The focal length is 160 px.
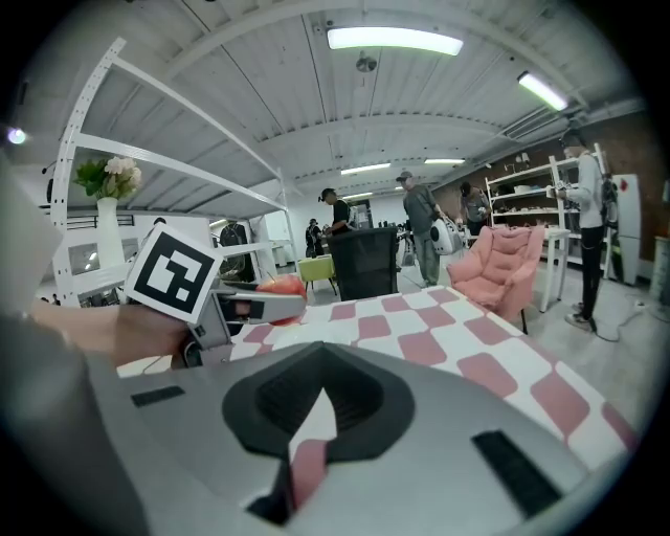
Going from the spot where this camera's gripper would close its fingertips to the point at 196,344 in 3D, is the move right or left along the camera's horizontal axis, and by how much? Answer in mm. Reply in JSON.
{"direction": "left", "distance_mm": 125}

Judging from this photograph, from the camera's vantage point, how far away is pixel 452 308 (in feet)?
1.014

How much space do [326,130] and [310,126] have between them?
0.270m

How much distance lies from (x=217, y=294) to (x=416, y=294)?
461 millimetres

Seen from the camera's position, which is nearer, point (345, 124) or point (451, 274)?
point (451, 274)

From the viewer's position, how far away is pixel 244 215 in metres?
1.658

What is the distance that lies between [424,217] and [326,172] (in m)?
3.050

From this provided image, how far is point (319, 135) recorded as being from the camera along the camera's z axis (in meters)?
2.122

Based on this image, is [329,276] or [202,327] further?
[329,276]

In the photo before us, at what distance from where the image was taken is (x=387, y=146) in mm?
2900

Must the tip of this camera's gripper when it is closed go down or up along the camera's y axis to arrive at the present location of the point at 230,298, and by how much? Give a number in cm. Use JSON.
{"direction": "up", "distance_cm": 2.1}

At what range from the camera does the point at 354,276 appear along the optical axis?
1214 mm

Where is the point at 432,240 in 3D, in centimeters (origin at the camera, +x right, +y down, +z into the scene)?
(124.3, -32.9, 171.2)

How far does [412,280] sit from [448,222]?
1.253 meters

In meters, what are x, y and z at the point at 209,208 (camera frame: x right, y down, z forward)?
(-1.000, -0.487, 1.086)

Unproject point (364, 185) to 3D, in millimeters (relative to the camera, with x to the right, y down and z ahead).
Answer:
(1092, -2584, 4631)

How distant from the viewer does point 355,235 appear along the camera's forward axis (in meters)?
1.053

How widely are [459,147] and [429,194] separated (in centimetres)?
296.5

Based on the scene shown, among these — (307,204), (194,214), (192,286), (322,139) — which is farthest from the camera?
(307,204)

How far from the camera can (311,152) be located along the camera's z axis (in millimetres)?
2822

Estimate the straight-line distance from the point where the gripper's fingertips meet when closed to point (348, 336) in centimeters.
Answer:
22.4

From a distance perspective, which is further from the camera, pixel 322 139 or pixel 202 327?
pixel 322 139

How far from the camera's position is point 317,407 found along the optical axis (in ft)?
0.548

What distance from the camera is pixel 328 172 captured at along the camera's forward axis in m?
3.846

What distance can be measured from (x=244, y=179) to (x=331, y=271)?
1.740 m

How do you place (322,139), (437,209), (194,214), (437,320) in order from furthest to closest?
(322,139), (437,209), (194,214), (437,320)

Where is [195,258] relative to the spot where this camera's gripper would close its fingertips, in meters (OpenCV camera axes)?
(-0.115, -0.061, 0.011)
